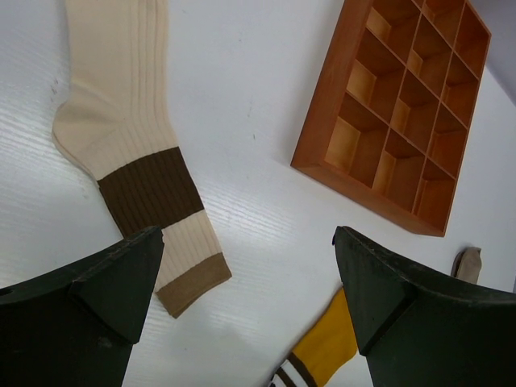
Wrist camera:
> How far sideways must you move the gripper to be aligned with the sock at (111, 129) (millimeters)? Number only. Positive means right.
-115
> Estimate how much forward motion is left before the fingertips draw level with the sock at (111, 129). Measure in millimeters. Number only.
124
